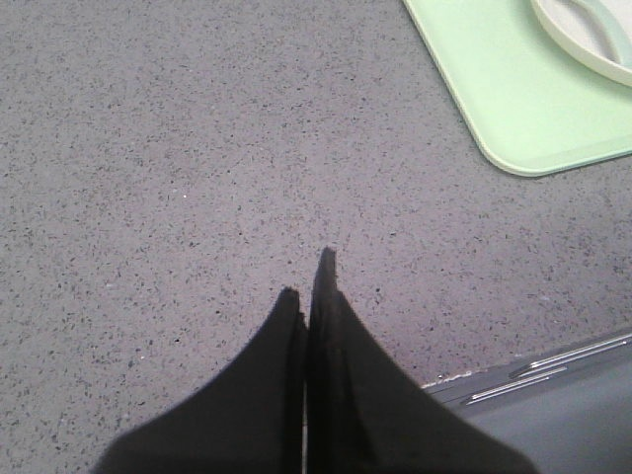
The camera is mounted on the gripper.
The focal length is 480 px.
**Question:** What's the range from the camera to the spot at (322,365)?
a) 5 cm
b) 9 cm
**Answer:** b

**Question:** What's the depth of the spot at (183,54) in this frame?
a) 41 cm
b) 97 cm
c) 151 cm
d) 63 cm
**Answer:** a

**Question:** Using depth, how far is the spot at (295,328) from the spot at (520,333)?
a) 57 cm
b) 89 cm
c) 36 cm
d) 23 cm
**Answer:** d

**Question:** When you look at this picture and think about how far things are from the camera, which would you say is nearer, the spot at (295,328) or the spot at (390,134)?
a) the spot at (295,328)
b) the spot at (390,134)
**Answer:** a

**Question:** If I'm looking through this camera, how far away is the spot at (123,237)?
a) 33 cm
b) 95 cm
c) 56 cm
d) 19 cm
**Answer:** a

**Question:** For the spot at (520,333) and the spot at (442,123), whose distance to the camera is larger?
a) the spot at (520,333)
b) the spot at (442,123)
**Answer:** b

**Question:** What is the distance between the spot at (123,237) and the spot at (390,134), measured point to point?
a) 38 cm
b) 20 cm
c) 11 cm
d) 71 cm
**Answer:** b

